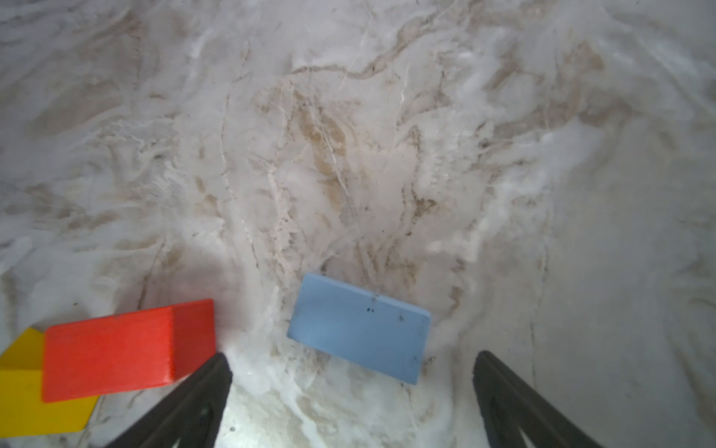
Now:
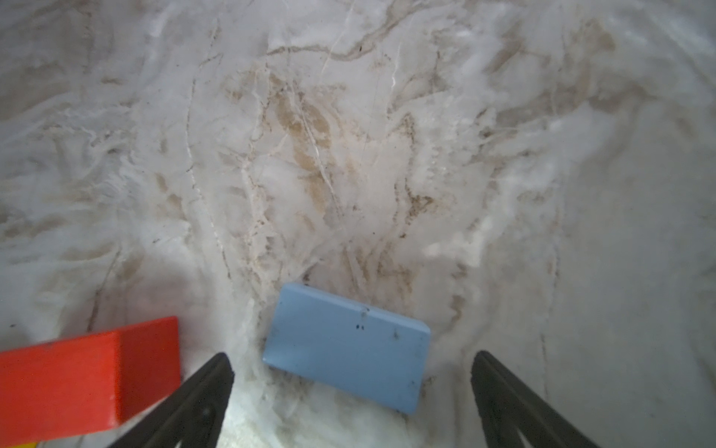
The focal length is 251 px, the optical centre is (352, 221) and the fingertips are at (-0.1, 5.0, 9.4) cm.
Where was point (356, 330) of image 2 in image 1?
[367, 312]
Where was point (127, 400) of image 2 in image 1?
[178, 363]
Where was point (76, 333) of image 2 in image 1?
[128, 311]
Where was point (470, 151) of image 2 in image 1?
[470, 160]
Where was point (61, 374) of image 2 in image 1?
[125, 340]
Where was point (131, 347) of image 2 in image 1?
[179, 321]
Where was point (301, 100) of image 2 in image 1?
[321, 114]
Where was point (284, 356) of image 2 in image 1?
[305, 334]
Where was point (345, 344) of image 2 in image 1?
[357, 324]
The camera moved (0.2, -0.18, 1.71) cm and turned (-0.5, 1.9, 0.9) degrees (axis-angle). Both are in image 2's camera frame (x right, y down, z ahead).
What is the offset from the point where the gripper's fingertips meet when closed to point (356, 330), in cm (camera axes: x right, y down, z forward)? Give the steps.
Match in image 1: (367, 312)
Lens distortion: small
Corrected for the turn = (367, 312) rotated by (0.5, -1.9, -0.9) degrees = (360, 309)
Disparity in y = 309 - 330 = -21 px
Pixels from centre = 309 - 221 = 88 px
Depth = (focal length * move down - pixels from centre * move ahead) / disparity = (251 * (-0.18) - 88 * 1.71) / (-21) = (-45.18 - 150.48) / (-21) = -195.66 / (-21) = 9.3 cm
Right of the camera ≈ 0.2 cm
Down from the camera ≈ 3.8 cm
Offset = (right, down, depth) - fingertips = (0.2, 3.8, 9.3) - (-0.1, 5.0, 9.4) = (0.3, -1.2, -0.1) cm
Would closing now pinch that exact spot? maybe
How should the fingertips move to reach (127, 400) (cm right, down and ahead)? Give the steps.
Match in image 1: (178, 363)
Lens distortion: small
Corrected for the turn = (178, 363) rotated by (0.5, -1.9, -0.9) degrees = (169, 366)
Disparity in x = 169 - 127 = 42 px
Pixels from centre = 169 - 352 = -183 px
Depth = (focal length * move right - pixels from centre * move ahead) / disparity = (251 * 0.2 - (-183) * 1.71) / 42 = (50.2 - (-312.93)) / 42 = 363.13 / 42 = 8.6 cm
Right of the camera ≈ -7.8 cm
Down from the camera ≈ 5.8 cm
Offset = (right, down, depth) - fingertips = (-7.8, 5.8, 8.6) - (-0.1, 5.0, 9.4) = (-7.7, 0.8, -0.8) cm
Would closing now pinch that exact spot? no
